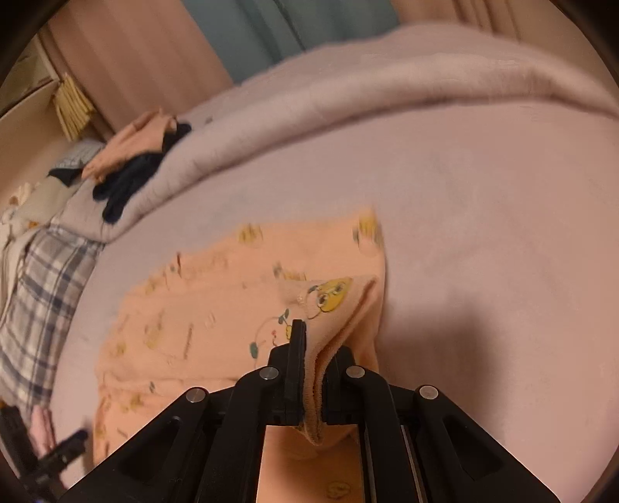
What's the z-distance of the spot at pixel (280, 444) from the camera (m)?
0.110
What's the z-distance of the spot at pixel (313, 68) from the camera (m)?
0.492
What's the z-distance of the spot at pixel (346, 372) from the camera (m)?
0.083
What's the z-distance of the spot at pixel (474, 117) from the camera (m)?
0.218
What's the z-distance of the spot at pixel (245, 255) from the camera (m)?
0.219
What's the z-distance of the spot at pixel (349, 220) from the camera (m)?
0.195
